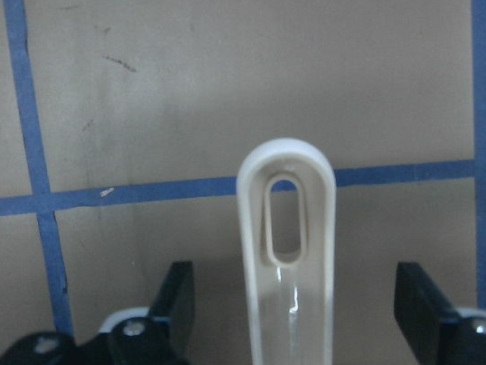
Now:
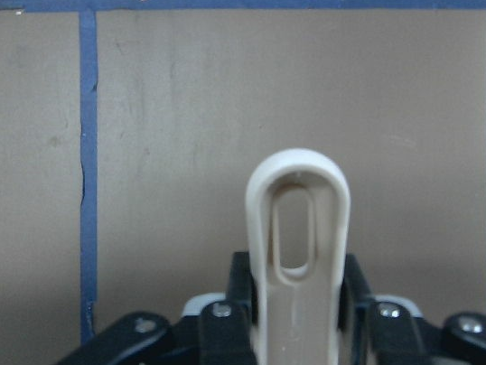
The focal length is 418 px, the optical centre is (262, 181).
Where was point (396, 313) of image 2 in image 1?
on the gripper
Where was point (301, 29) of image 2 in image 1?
[282, 214]
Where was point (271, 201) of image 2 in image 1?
moved
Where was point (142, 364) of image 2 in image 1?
on the gripper
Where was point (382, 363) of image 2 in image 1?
on the gripper
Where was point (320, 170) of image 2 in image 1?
moved
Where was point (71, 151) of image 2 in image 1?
hidden
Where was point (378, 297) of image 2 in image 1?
on the gripper
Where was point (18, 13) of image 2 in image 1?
out of view
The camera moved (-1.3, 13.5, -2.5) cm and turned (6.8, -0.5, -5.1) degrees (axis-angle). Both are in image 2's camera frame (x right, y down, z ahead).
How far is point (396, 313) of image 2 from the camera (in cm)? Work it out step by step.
Match in image 1: it moves with the camera, so can't triangulate
Estimated depth ≈ 10.5 cm
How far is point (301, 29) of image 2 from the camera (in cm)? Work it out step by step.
Match in image 1: (282, 214)
Lens distortion: small
Corrected for the turn = (282, 214) rotated by (-6.8, 0.5, 5.1) degrees = (281, 266)
Disparity in y = 266 − 29 = 237 px
Pixels from centre = 266 − 181 = 85 px
Depth = (focal length × move down − pixels from centre × move ahead) / disparity = (418 × 13.5 − 85 × (-2.5)) / 237 = (5643 − (-212.5)) / 237 = 5855.5 / 237 = 24.7 cm
